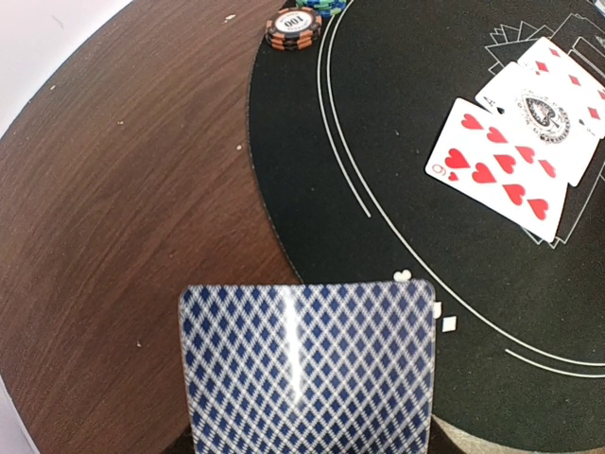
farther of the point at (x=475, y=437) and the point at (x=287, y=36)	the point at (x=287, y=36)
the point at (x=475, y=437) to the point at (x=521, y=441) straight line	2.8 cm
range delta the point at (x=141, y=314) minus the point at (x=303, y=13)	-3.3 cm
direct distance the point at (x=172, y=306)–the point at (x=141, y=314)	2.2 cm
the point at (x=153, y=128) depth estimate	19.7 cm
